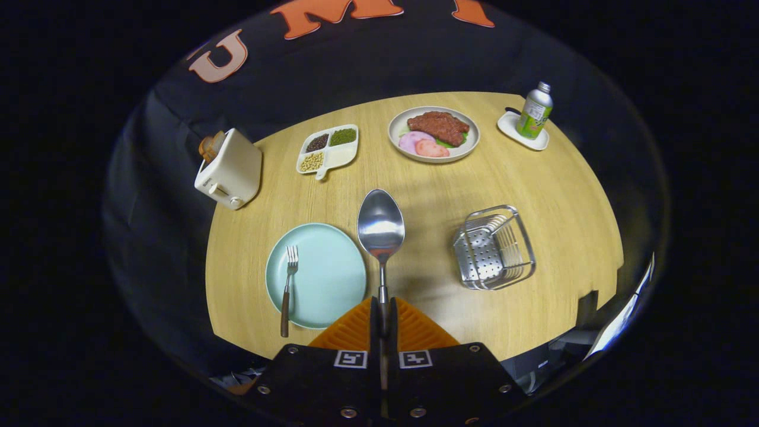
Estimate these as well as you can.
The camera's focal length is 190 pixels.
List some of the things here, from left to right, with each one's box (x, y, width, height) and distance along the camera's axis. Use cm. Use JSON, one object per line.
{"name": "white toaster", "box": [194, 128, 68, 82], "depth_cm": 35.4}
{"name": "light blue plate", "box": [266, 223, 100, 106], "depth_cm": 31.2}
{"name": "fork with brown handle", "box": [280, 246, 18, 91], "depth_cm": 34.4}
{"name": "white divided dish", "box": [296, 124, 63, 56], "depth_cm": 41.7}
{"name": "round white plate", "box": [388, 106, 92, 57], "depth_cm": 41.5}
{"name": "cooked meat steak", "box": [407, 111, 62, 36], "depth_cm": 36.8}
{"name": "metal wire basket", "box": [453, 205, 84, 85], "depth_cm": 26.8}
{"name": "white divided dish", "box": [497, 111, 53, 40], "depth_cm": 37.1}

